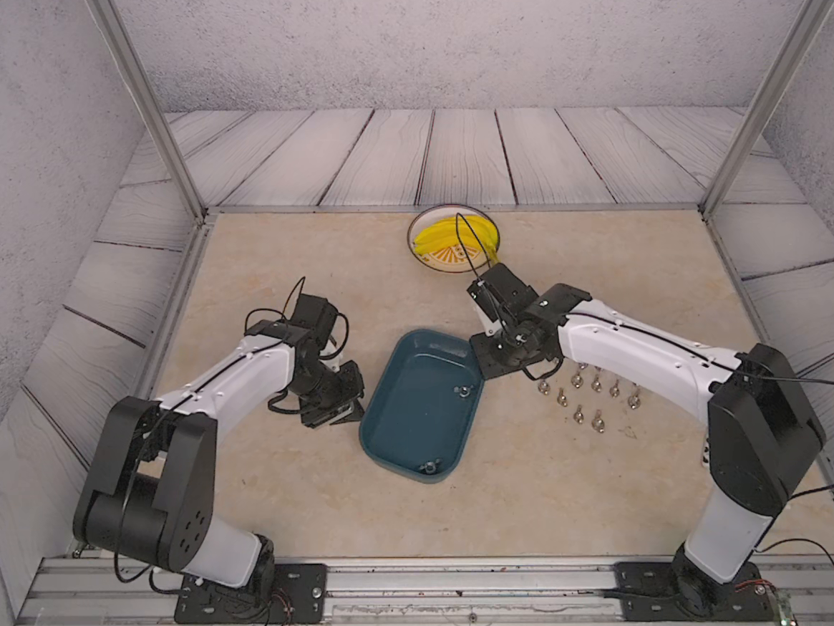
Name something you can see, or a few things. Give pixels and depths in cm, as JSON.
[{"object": "aluminium mounting rail", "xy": [363, 593], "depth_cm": 76.1}]
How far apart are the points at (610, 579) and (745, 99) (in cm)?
89.5
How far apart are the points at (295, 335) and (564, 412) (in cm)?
50.4
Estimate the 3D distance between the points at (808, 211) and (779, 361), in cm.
60.8
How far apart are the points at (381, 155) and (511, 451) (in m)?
0.65
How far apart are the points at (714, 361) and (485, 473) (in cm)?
47.0
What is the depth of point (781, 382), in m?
0.48
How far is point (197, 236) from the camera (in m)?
1.24
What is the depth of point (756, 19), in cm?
94.2
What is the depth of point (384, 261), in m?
1.14
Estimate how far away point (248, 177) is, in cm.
120.7
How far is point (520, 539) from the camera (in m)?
0.80
